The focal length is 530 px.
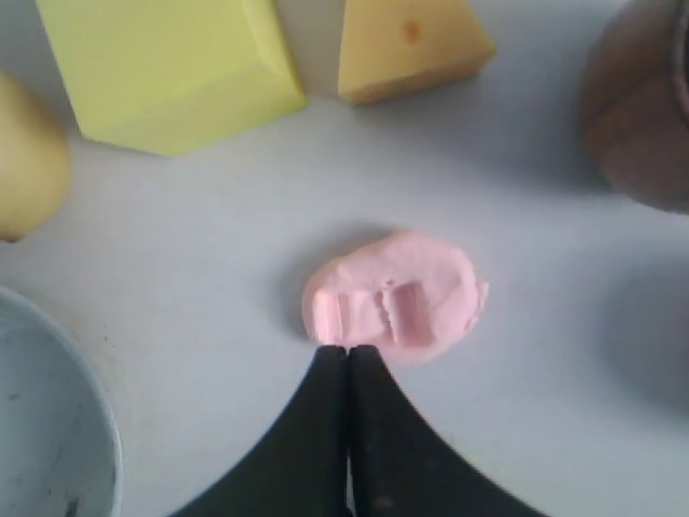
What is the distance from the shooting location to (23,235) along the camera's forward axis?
20.1cm

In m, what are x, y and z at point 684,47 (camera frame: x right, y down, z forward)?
(0.073, -0.040, 0.114)

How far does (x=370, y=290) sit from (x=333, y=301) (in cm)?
1.5

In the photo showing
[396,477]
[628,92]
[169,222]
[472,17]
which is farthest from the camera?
[169,222]

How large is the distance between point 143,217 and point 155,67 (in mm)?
85

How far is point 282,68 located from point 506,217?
0.319 ft

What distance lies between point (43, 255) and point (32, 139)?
0.06m

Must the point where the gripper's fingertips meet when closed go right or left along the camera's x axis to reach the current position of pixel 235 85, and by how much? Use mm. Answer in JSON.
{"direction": "left", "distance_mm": 34}

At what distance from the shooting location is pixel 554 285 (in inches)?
7.79

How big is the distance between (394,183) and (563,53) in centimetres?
7.6

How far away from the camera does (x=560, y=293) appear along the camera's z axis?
198 millimetres

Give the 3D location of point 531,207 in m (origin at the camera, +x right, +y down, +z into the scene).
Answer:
(0.070, -0.011, 0.198)

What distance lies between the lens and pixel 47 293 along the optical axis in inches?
9.10

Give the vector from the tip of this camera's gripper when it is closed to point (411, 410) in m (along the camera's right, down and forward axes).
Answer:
(0.010, -0.005, -0.032)

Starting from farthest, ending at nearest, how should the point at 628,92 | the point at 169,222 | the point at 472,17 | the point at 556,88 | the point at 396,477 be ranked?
the point at 169,222, the point at 556,88, the point at 472,17, the point at 628,92, the point at 396,477

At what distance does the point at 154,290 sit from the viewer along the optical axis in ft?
0.73

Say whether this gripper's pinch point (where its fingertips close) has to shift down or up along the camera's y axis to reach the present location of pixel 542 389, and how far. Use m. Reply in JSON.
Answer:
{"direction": "down", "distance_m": 0.023}

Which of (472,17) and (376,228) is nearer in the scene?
(472,17)

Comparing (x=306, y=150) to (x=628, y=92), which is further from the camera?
(x=306, y=150)

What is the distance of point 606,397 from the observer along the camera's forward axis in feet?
0.65

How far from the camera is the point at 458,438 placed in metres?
0.21

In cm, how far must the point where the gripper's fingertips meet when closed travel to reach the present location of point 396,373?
9.3

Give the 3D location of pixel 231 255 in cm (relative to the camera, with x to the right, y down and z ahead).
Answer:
(-4.5, 0.7, 21.7)

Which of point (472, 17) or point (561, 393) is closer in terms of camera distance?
point (472, 17)

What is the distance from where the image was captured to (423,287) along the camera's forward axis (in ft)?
0.63

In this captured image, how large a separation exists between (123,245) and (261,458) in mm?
173

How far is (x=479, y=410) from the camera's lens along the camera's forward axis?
0.670ft
